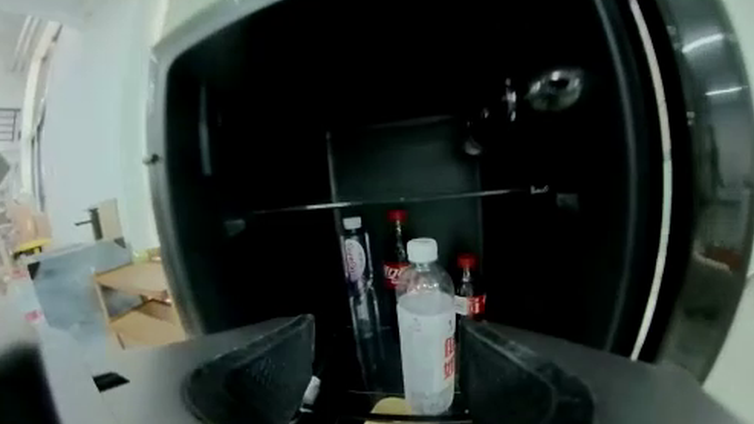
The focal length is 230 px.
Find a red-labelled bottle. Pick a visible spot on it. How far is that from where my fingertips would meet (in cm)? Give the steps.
Where the fingertips would meet: pixel (373, 307), depth ≈ 10.7 cm
Red-labelled bottle: pixel (395, 256), depth ≈ 37.2 cm
Ahead = object depth - fingertip depth = 37.2 - 10.7 = 26.5 cm
Right of the fingertips ≈ 1.9 cm
Down from the fingertips ≈ 4.1 cm
Total distance = √(ahead² + right² + down²) = √(26.5² + 1.9² + 4.1²) = 26.9 cm
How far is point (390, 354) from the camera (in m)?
0.41
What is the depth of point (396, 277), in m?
0.36
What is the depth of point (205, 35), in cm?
12.5
